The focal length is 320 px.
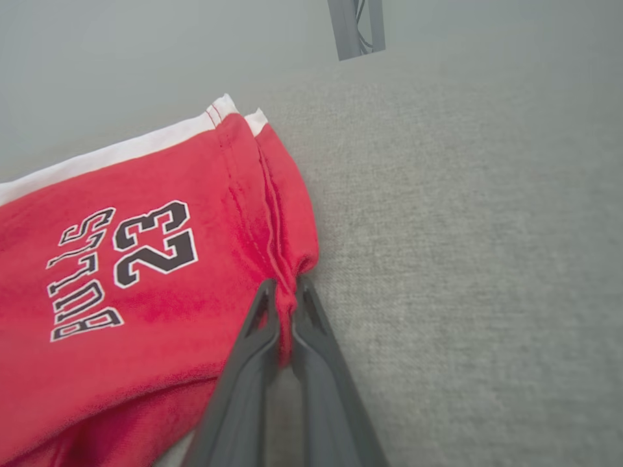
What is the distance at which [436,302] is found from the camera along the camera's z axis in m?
0.09

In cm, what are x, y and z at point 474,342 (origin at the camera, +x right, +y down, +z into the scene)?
(4.0, 2.7, 8.1)

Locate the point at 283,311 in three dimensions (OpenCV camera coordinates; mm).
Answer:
(-8, 22, 88)

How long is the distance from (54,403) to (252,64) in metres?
0.55

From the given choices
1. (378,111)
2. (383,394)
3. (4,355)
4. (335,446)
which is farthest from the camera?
(378,111)

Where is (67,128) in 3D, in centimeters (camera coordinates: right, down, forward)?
(-49.8, -21.7, 62.0)

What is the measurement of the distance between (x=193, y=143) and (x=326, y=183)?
75mm

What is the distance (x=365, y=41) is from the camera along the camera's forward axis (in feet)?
1.70

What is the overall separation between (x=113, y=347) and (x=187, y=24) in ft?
1.78

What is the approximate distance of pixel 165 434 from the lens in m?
0.08

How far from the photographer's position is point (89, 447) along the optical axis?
2.99 inches

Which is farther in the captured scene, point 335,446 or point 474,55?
point 474,55

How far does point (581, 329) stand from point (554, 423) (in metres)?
0.02

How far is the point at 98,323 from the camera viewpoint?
0.10 m

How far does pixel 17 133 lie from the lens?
0.63 meters

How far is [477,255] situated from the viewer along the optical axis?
98 millimetres

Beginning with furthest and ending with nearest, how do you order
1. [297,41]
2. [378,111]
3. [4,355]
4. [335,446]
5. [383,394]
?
[297,41] → [378,111] → [4,355] → [383,394] → [335,446]

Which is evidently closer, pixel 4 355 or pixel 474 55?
pixel 4 355

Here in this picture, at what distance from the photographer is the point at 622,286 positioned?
0.08 m

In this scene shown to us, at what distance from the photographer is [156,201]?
135 mm

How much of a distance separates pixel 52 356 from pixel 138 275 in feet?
0.12

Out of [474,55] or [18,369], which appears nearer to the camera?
[18,369]

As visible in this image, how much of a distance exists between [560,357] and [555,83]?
12.9 cm
